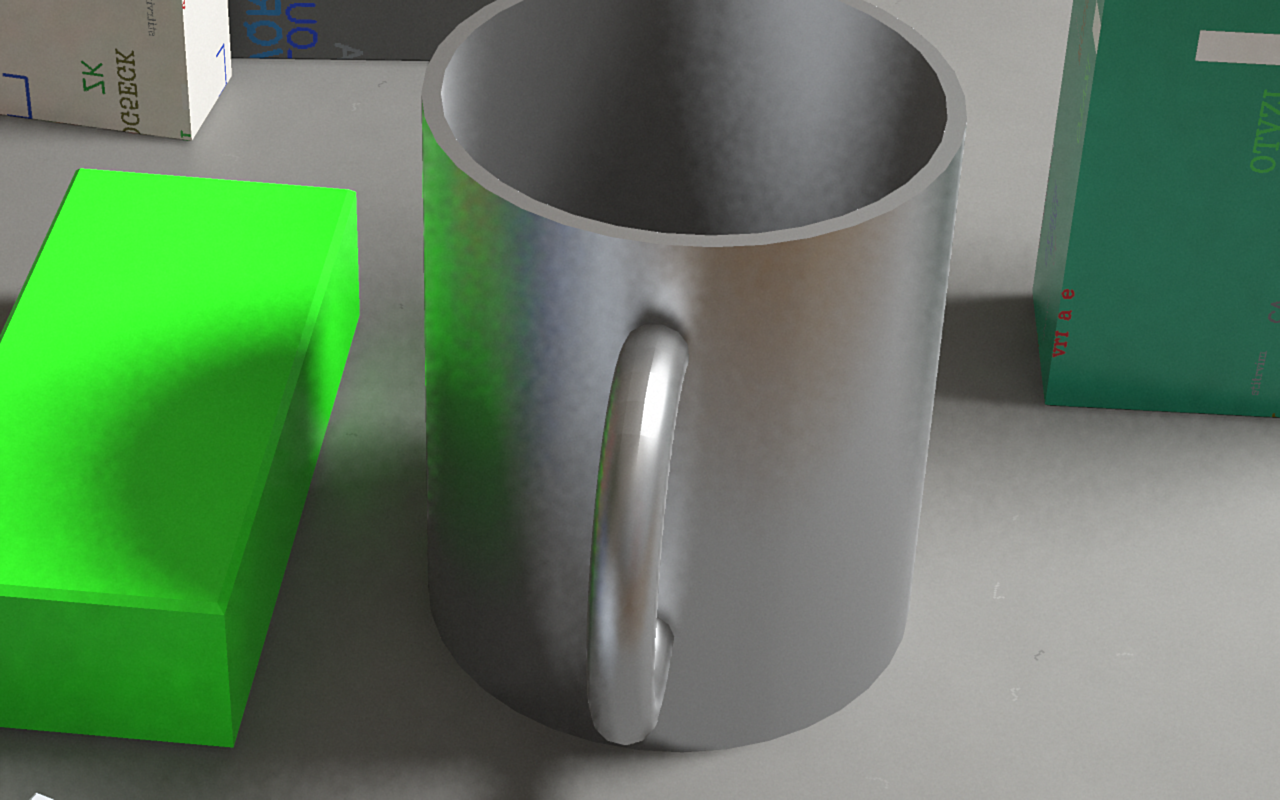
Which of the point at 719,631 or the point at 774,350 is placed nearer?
the point at 774,350

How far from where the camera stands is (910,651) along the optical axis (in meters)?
0.497

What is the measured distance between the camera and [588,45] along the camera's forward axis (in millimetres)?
485

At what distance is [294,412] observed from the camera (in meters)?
0.503

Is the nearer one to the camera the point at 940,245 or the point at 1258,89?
the point at 940,245

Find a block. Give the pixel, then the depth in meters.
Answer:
(163, 444), 0.486 meters

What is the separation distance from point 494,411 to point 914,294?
6.7cm

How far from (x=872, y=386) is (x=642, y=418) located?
0.051m

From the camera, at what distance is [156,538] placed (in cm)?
46.6

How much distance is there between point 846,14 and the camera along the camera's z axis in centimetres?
47.5

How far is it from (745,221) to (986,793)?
0.109m

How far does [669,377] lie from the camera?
414mm

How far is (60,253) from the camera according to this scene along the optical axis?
0.530m

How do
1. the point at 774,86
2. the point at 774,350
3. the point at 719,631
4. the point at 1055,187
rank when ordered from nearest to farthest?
the point at 774,350 → the point at 719,631 → the point at 774,86 → the point at 1055,187

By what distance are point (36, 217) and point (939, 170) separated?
0.232 m

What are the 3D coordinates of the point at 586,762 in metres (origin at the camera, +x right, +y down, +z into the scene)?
(-0.009, 0.059, 0.473)

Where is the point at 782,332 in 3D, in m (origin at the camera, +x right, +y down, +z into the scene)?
(0.021, -0.010, 0.428)

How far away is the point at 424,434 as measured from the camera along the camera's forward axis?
541 mm
